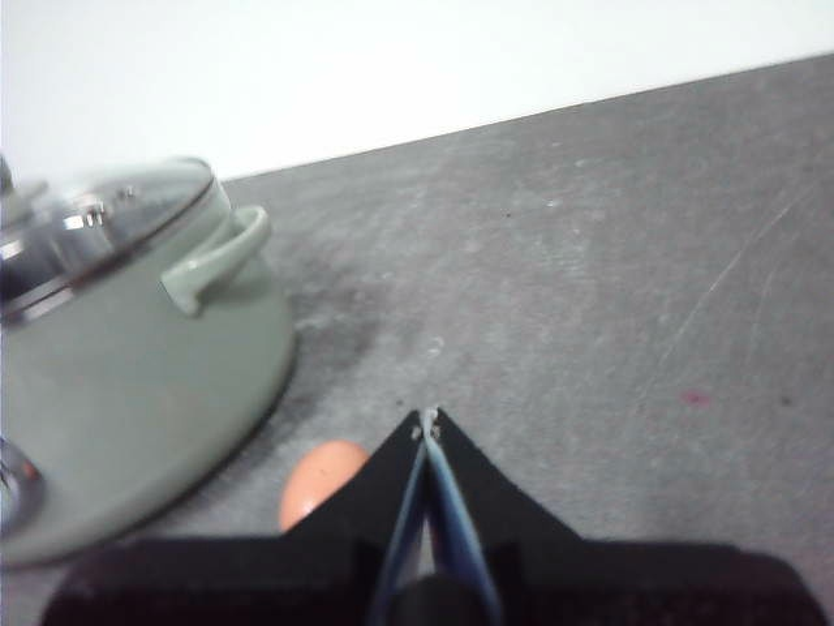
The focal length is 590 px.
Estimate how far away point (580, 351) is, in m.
0.337
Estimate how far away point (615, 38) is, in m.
0.681
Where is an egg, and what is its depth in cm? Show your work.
Position in the image: (322, 479)
Edges: (279, 507), (356, 443)
Size in pixels = sqrt((356 - 279)^2 + (507 - 443)^2) = 100 px
Actual size: about 4.4 cm
Distance = focal length * actual size / size in pixels = 590 * 4.4 / 100 = 26.0 cm
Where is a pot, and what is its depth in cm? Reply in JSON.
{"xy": [130, 352], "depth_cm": 27.8}
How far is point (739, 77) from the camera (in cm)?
64.0
